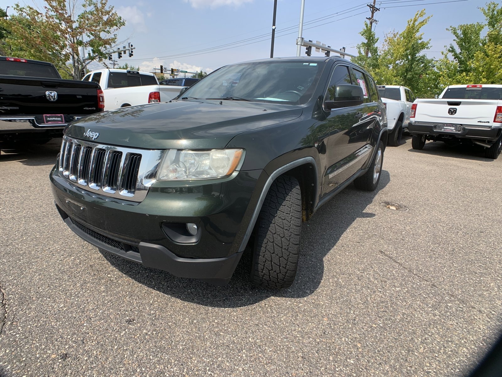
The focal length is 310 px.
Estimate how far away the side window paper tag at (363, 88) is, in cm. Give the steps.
Endpoints: (359, 79), (367, 98)
True span ≈ 26.3 cm
Span in pixels = √((367 - 359)² + (98 - 79)²) = 21 px
Depth = focal length × true span / span in pixels = 310 × 26.3 / 21 = 388.2 cm
